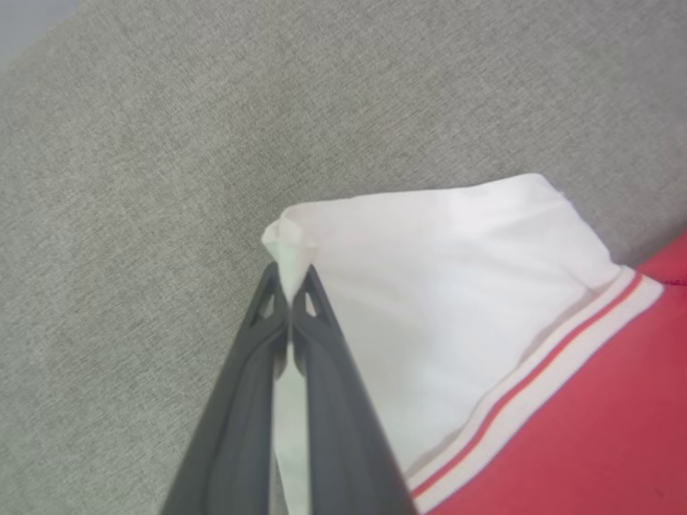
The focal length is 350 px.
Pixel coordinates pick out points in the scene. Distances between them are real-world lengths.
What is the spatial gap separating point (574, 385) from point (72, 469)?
0.216 meters

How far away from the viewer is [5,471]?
134 millimetres

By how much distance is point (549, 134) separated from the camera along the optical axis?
6.21 inches

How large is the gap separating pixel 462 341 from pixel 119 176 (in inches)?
6.49

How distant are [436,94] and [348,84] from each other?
3.9cm

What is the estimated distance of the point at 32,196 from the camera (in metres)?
0.142

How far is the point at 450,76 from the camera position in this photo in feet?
0.510

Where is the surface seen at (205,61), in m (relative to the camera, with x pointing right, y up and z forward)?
(-0.063, 0.090, 0.151)

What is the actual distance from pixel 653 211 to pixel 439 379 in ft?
0.392

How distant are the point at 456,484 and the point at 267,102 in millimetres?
179

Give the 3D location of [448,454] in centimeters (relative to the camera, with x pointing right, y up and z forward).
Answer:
(4.2, -8.0, 14.7)

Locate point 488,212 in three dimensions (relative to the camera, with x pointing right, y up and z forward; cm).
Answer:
(6.0, 1.9, 15.0)

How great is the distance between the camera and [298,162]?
0.489 ft

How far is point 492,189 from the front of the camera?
15.2cm

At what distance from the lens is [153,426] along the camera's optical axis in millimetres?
139

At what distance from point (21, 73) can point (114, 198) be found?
0.088 meters

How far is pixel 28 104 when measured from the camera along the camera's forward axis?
14.7cm

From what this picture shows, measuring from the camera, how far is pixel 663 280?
6.20 inches
